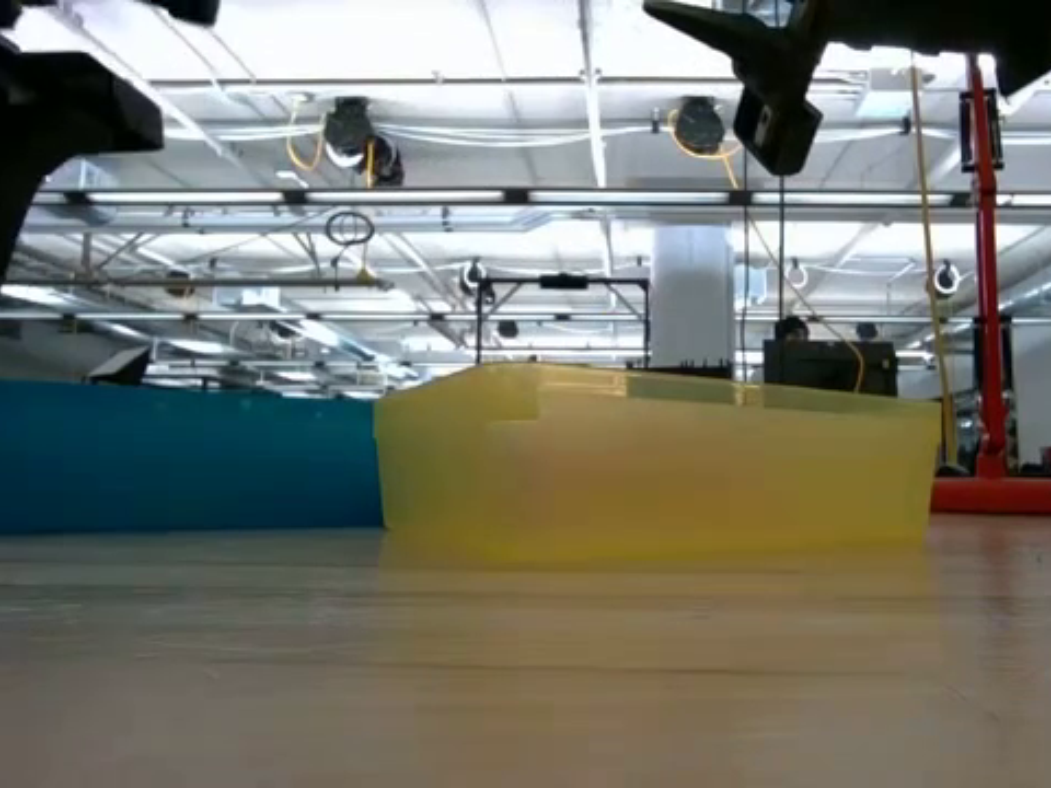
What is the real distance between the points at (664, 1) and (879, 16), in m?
0.10
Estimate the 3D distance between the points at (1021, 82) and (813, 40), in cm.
12.0
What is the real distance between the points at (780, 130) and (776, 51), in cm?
3.9
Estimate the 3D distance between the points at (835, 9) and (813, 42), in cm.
2.2
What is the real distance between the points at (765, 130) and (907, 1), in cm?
8.6
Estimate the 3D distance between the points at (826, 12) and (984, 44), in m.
0.10
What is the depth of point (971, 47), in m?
0.36
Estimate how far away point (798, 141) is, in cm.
35.9
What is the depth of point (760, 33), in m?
0.33
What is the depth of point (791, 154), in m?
0.36
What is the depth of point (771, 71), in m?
0.33
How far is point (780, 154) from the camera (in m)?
0.36
